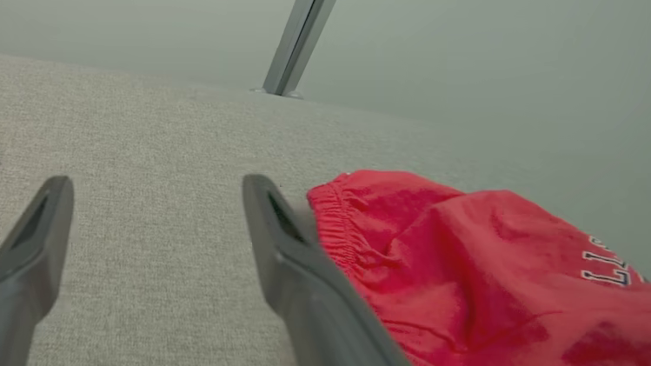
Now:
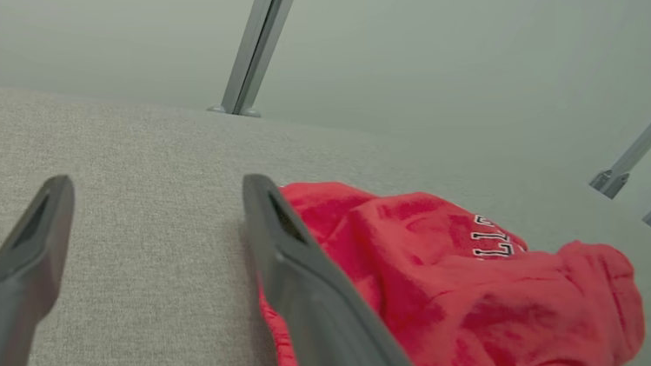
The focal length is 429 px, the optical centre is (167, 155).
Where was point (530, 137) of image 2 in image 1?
[591, 132]
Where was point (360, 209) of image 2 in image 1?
[445, 204]
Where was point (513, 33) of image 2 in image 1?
[583, 18]
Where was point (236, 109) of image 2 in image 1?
[279, 90]
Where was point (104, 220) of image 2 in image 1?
[155, 202]
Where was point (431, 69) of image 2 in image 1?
[490, 55]
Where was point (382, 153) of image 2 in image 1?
[444, 142]
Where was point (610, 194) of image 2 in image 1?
out of view
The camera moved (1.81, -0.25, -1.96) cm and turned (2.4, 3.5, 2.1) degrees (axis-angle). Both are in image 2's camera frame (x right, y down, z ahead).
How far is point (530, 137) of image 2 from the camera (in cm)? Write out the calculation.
In image 1: (591, 132)
Lens distortion: too large to triangulate
Estimated depth ≈ 90.7 cm
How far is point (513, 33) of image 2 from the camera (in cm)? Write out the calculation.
In image 1: (583, 18)
Lens distortion: too large to triangulate
Estimated depth ≈ 76.0 cm
